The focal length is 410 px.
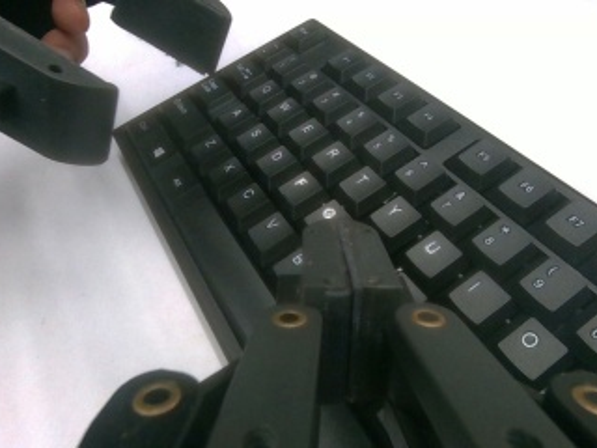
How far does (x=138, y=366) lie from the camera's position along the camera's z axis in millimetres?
150

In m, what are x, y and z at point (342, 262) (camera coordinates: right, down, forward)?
(0.009, 0.008, 0.086)

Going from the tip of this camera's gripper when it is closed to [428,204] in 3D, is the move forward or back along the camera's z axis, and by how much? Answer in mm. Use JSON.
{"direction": "forward", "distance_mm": 33}

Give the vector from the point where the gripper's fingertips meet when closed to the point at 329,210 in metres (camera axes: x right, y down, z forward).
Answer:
(0.002, -0.012, 0.037)

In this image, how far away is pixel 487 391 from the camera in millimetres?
53

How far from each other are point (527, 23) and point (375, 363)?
9.16 inches

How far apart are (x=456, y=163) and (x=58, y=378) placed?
0.170 meters

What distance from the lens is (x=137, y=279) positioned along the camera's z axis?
17.2 cm

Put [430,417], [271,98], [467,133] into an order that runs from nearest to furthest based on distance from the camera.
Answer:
[430,417], [467,133], [271,98]

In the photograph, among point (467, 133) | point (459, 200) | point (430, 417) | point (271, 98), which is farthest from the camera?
point (271, 98)

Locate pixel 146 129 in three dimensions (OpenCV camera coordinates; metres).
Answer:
(-0.075, -0.046, 0.199)

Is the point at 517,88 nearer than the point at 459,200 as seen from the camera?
No

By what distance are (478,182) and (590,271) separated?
1.75 inches

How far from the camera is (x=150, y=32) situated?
14.9cm

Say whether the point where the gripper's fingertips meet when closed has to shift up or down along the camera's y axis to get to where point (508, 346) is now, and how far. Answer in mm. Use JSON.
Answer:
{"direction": "down", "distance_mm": 27}

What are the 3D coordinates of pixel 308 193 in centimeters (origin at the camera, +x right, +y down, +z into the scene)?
(0.4, -1.2, 15.5)

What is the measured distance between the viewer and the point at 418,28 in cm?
23.9

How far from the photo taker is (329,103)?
18.1 cm

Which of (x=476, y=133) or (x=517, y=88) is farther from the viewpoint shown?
(x=517, y=88)

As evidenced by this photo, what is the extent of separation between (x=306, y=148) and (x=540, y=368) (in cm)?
11.2

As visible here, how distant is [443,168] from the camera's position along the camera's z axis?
0.503ft

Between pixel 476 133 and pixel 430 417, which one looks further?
pixel 476 133

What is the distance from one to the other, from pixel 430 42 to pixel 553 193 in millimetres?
133

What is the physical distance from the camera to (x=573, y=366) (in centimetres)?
10.8

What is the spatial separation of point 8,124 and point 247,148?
101mm

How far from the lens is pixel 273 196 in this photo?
163 millimetres

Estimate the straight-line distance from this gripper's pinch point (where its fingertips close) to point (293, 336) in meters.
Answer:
0.051
